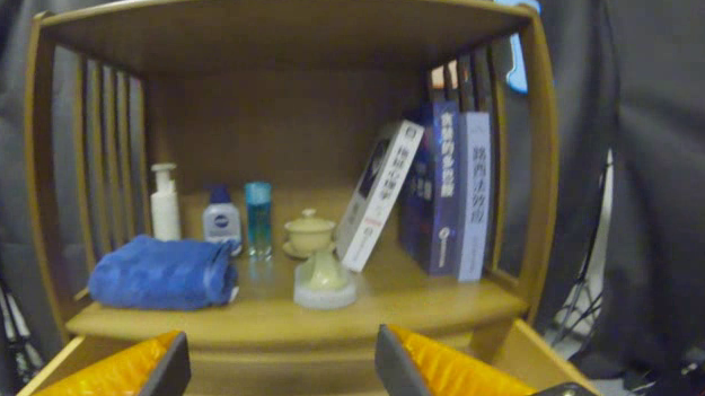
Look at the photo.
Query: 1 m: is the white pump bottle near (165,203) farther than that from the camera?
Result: No.
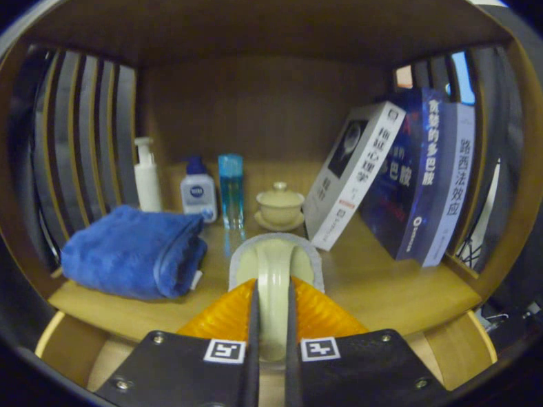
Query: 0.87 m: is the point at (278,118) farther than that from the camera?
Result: No.
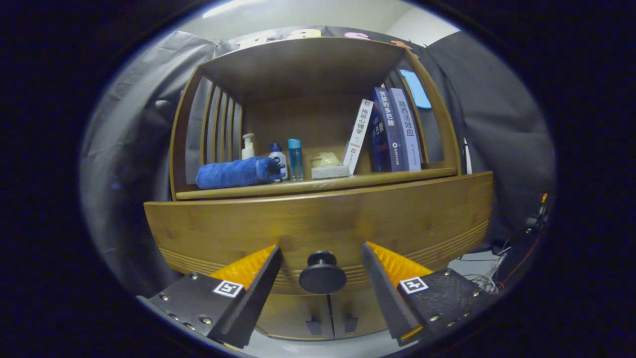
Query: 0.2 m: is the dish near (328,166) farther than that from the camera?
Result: Yes.
